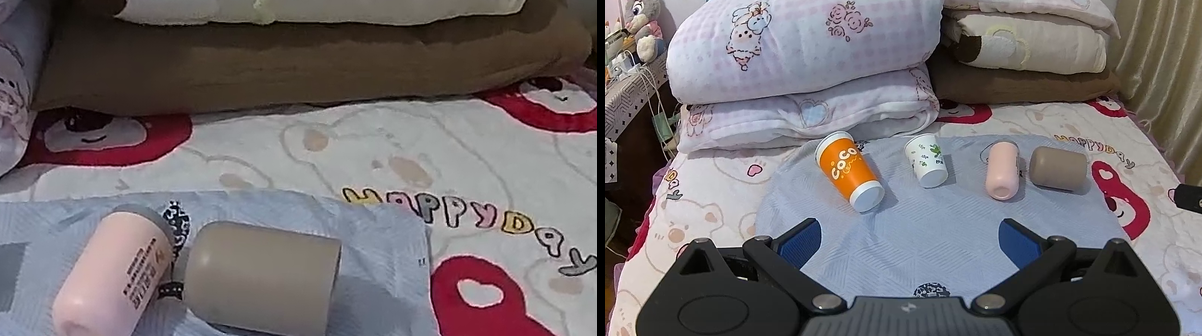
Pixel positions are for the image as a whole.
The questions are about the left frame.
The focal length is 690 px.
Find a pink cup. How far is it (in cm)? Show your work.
Location: (115, 282)
Edges: (76, 261), (148, 304)
Span in the image = √((148 - 76)² + (304 - 261)²) = 84 px
Physical span ≈ 6.1 cm
Distance from the camera = focal length · physical span / span in the image = 690 · 6.1 / 84 = 50.1 cm
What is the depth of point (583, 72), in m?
0.832
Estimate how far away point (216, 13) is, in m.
0.682
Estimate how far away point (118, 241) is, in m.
0.495
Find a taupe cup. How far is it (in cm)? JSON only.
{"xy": [268, 282], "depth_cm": 46.3}
